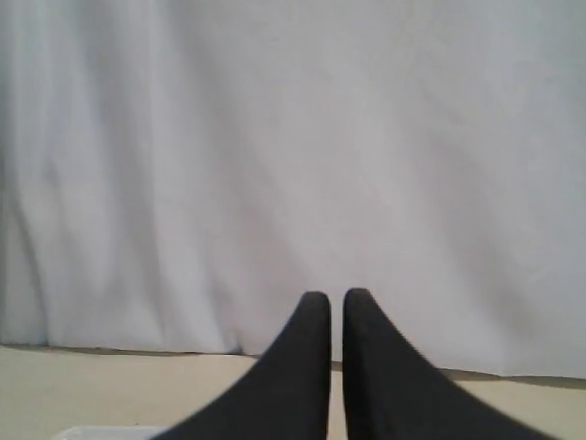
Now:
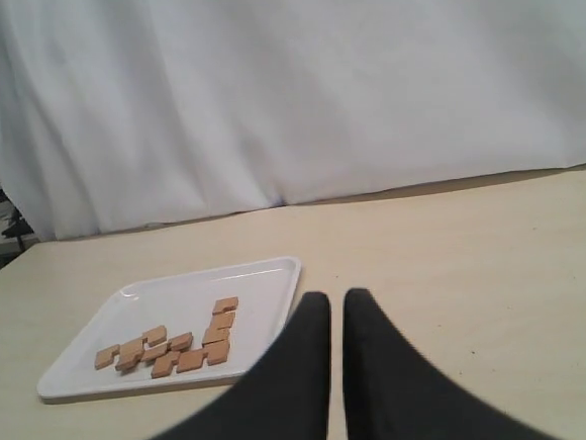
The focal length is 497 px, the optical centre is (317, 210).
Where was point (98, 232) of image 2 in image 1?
[46, 344]
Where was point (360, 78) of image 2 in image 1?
[333, 260]
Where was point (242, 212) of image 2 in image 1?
[198, 354]
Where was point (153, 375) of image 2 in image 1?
out of view
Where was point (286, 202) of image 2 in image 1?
[243, 352]
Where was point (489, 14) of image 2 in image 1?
[452, 235]
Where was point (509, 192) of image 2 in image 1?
hidden
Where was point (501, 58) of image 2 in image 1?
[458, 271]
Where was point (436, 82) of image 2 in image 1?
[400, 279]
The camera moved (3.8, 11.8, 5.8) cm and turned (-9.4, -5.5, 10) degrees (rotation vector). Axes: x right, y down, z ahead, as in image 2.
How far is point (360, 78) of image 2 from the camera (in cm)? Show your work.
Same point in image 1: (333, 260)
Lens distortion: small
Corrected for the turn = (333, 260) rotated by (9.4, 5.5, -10) degrees = (382, 171)
Disparity in y = 171 - 78 = 93 px
Pixels from centre = 171 - 210 = -39 px
Depth = (focal length * move down - pixels from centre * move ahead) / disparity = (497 * 11.8 - (-39) * 5.8) / 93 = (5864.6 - (-226.2)) / 93 = 6090.8 / 93 = 65.5 cm
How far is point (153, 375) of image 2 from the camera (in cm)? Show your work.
Same point in image 1: out of view, so can't triangulate
Depth: about 49.0 cm
